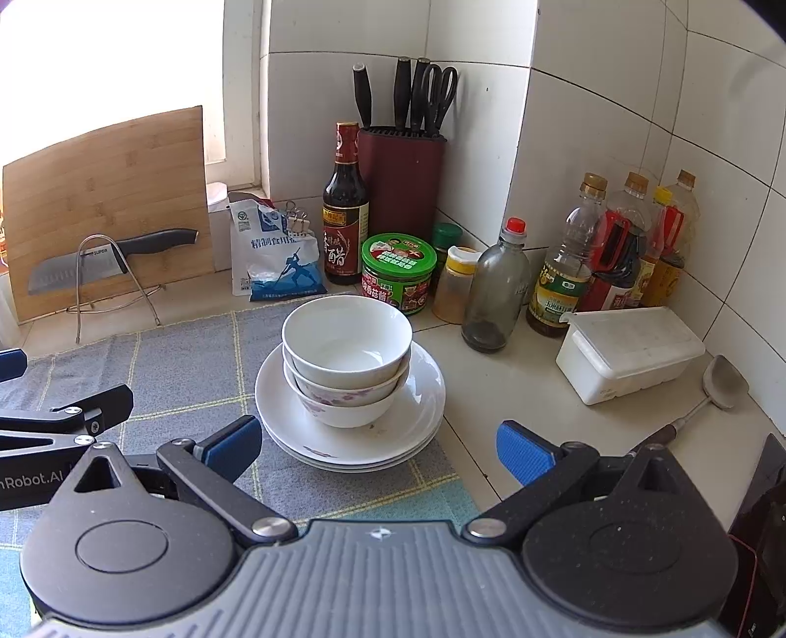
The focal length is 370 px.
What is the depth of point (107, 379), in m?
0.370
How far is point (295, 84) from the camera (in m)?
0.431
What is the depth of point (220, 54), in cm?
42.1
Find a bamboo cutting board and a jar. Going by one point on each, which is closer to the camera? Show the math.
Bamboo cutting board: at (132, 178), depth: about 38.8 cm
Jar: at (451, 295), depth: about 46.8 cm
Depths: 38.8 < 46.8
Closer: bamboo cutting board
